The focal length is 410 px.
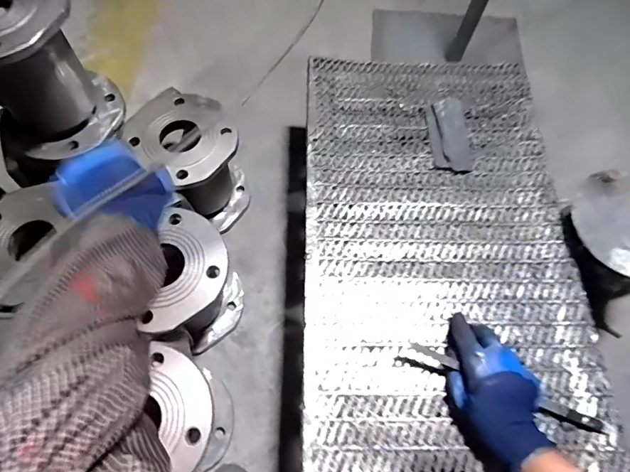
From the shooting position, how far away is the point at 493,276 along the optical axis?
0.582 metres

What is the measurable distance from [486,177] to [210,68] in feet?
2.335

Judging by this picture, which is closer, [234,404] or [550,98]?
[234,404]

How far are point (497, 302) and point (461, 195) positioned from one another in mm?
173

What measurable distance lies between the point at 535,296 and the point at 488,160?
0.228 meters

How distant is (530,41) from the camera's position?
1.332m

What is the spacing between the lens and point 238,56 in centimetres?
102.0

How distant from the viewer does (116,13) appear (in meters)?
1.009

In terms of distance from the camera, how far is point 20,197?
605 millimetres

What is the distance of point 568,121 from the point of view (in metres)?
1.445

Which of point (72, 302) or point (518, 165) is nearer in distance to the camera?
point (72, 302)

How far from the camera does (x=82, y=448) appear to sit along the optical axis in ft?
0.635

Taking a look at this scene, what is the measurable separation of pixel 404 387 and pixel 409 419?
1.49 inches

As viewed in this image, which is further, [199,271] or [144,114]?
[144,114]

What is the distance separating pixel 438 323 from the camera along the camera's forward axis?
0.555 metres

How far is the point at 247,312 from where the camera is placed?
0.743 m

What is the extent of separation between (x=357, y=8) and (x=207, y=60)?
39.5 centimetres

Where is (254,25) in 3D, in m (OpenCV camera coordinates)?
(-0.155, -0.541, 1.057)

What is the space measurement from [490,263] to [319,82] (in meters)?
0.413

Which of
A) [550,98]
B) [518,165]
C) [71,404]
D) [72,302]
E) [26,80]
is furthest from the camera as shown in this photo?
[550,98]

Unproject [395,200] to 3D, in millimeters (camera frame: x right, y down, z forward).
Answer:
(125, -54, 634)

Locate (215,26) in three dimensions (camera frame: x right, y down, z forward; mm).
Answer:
(-244, -511, 1003)

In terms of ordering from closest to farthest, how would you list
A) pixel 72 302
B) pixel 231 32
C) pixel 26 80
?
pixel 72 302
pixel 26 80
pixel 231 32
